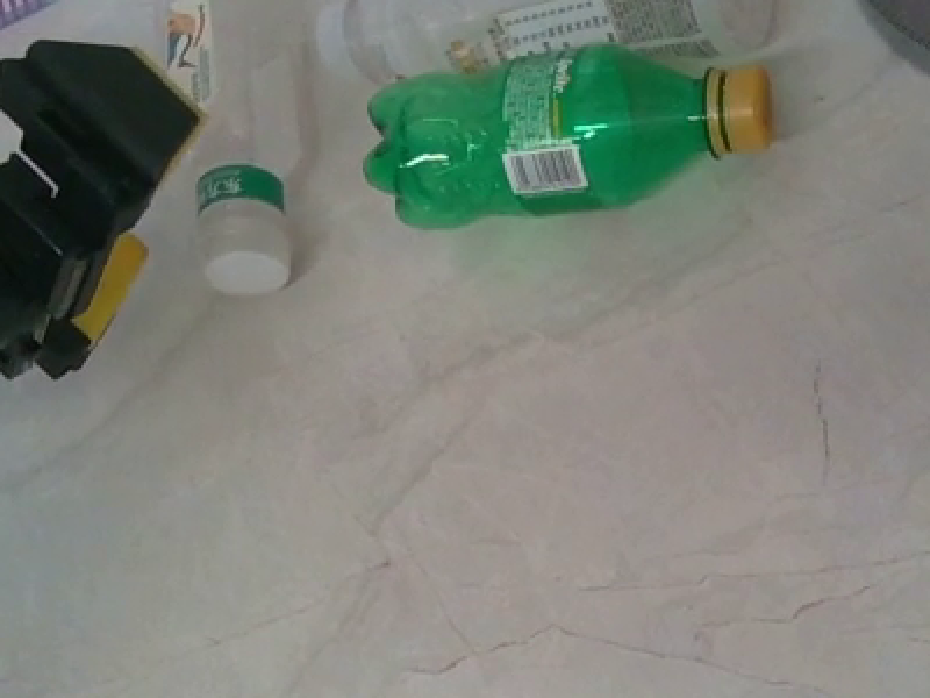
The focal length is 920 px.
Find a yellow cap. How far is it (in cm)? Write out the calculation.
Pixel: (740, 96)
Opposite edges: (740, 68), (740, 152)
Span in the image = 152 − 68 = 84 px
Actual span ≈ 2.9 cm
Depth = focal length × actual span ÷ span in the image = 920 × 2.9 ÷ 84 = 31.8 cm
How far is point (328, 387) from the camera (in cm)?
42.0
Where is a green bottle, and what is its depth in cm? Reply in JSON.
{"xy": [587, 126], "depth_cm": 33.1}
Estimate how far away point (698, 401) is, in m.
0.342
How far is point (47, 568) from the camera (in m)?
0.467
